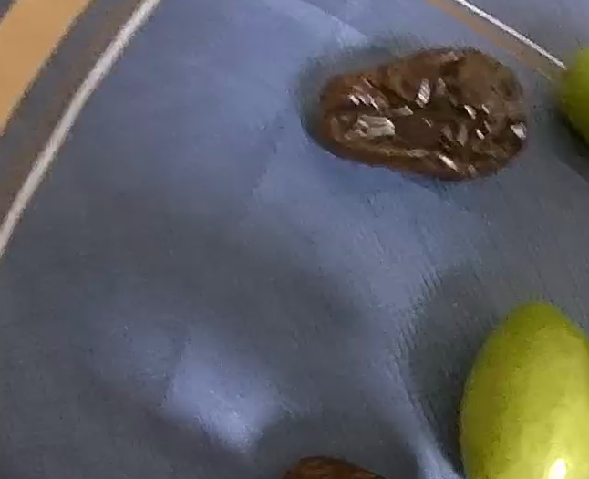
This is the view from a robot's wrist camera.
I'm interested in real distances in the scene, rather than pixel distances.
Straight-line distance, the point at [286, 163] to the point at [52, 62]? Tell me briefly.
Approximately 3.2 inches.

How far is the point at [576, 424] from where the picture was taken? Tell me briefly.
Somewhere near 4.1 inches.

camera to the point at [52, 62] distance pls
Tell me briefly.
Estimated at 6.1 inches.

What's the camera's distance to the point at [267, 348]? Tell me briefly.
I'd estimate 5.3 inches.

